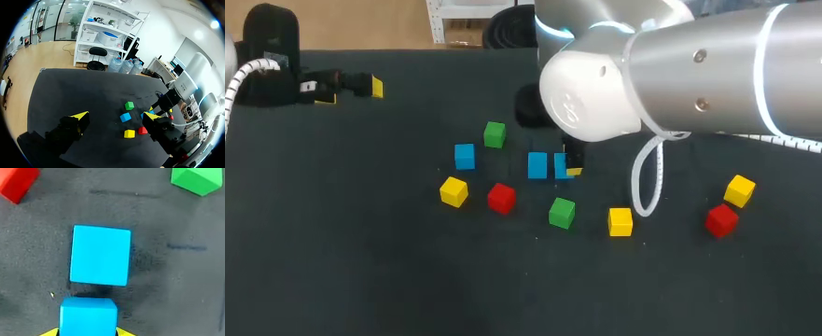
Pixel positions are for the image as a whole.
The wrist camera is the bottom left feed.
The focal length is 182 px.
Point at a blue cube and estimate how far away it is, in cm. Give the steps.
Location: (87, 328)
Edges: (59, 328), (116, 328)
Span in the image = 116 − 59 = 57 px
Physical span ≈ 2.9 cm
Distance from the camera = focal length × physical span / span in the image = 182 × 2.9 / 57 = 9.3 cm
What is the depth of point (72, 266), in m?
0.09
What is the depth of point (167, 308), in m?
0.12
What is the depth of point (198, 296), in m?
0.12
